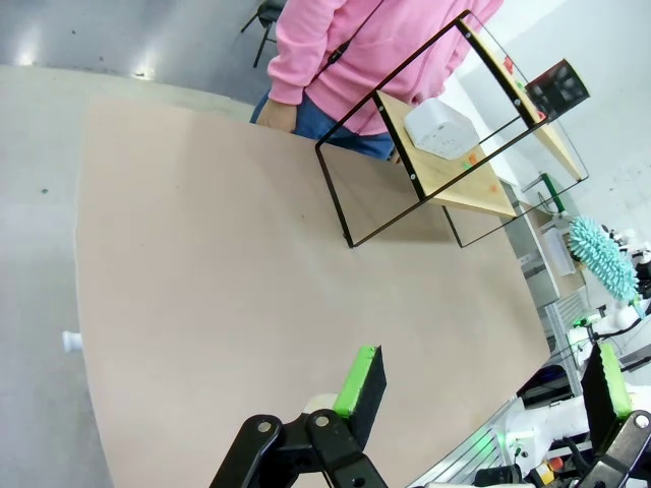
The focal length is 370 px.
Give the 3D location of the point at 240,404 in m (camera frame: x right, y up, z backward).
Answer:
(-0.113, -0.172, -0.416)

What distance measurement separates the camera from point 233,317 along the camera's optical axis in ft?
1.572

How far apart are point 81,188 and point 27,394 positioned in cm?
78.9

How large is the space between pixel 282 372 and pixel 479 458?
561 millimetres

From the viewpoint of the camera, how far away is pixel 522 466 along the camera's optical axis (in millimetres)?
772

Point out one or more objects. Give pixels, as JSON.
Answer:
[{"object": "shelf", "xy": [464, 182]}]

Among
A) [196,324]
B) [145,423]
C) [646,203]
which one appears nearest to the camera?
[145,423]

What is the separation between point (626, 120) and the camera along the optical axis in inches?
69.59

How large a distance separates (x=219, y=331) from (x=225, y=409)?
3.93 inches

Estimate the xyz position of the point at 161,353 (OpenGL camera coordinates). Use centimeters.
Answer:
(-18.8, -9.9, -36.3)

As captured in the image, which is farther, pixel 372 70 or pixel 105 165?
pixel 372 70

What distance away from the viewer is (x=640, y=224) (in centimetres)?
173.8

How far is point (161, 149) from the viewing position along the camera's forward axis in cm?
50.0

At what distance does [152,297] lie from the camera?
0.388 m

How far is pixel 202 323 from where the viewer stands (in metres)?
0.433

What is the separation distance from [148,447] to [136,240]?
0.241 metres

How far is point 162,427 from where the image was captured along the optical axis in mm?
319

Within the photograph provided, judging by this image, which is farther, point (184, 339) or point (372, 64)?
point (372, 64)
